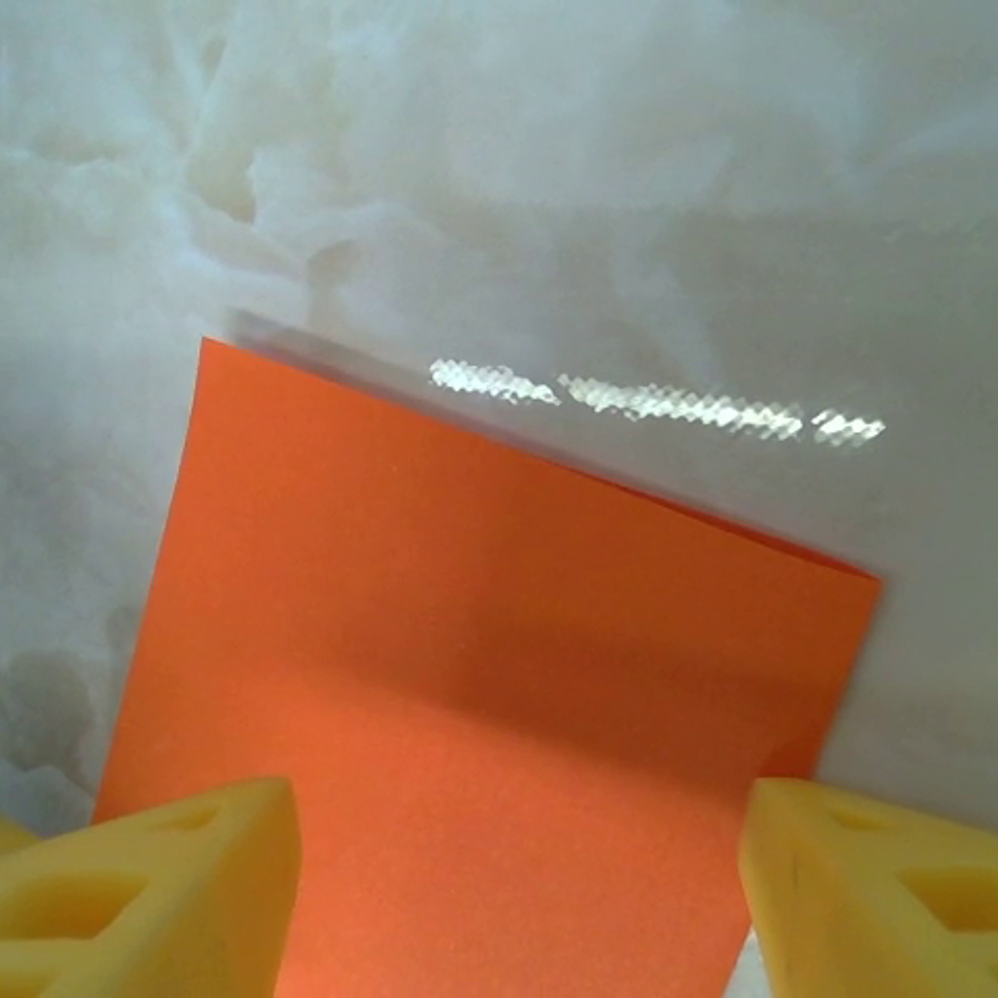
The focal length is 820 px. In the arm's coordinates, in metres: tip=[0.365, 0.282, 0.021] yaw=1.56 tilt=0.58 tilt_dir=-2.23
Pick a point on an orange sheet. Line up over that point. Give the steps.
Orange sheet: pixel (522, 676)
Going straight down, the gripper lands at: (560, 783)
Offset right in the image ≈ -0.005 m
Offset up in the image ≈ 0.013 m
Image right, in the arm's axes = (cos(yaw), sin(yaw)) = (cos(1.56), sin(1.56)) = (0.011, 1.000)
Image up, in the arm's axes = (-sin(yaw), cos(yaw)) = (-1.000, 0.011)
Move = offset right × image right + offset up × image up = -0.005 × (0.011, 1.000) + 0.013 × (-1.000, 0.011) = (-0.013, -0.005) m
New position = tip + move = (0.365, 0.282) + (-0.013, -0.005) = (0.352, 0.277) m
Distance to move = √((-0.013)² + (-0.005)²) = 0.014 m
Lined up already (within 0.02 m)? 0.014 < 0.02, so yes
